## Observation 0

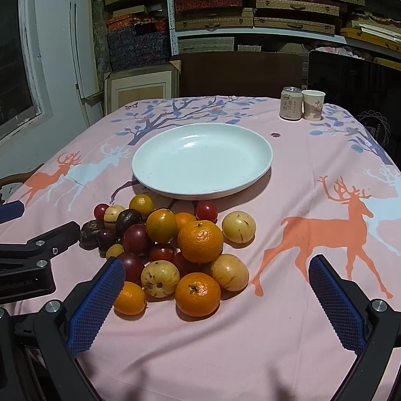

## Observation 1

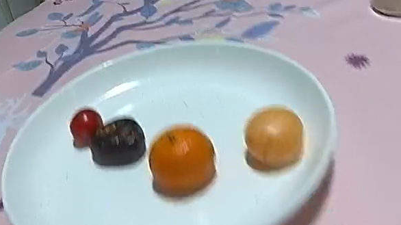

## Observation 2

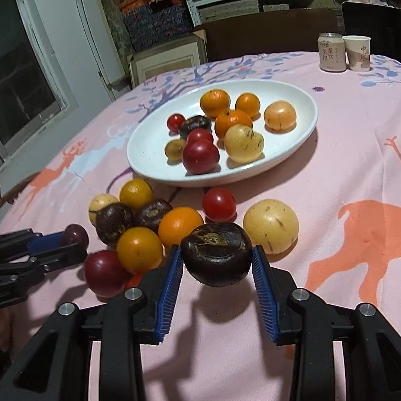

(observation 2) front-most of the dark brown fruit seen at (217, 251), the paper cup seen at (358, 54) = the dark brown fruit
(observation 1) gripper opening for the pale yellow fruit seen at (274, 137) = 4.2 cm
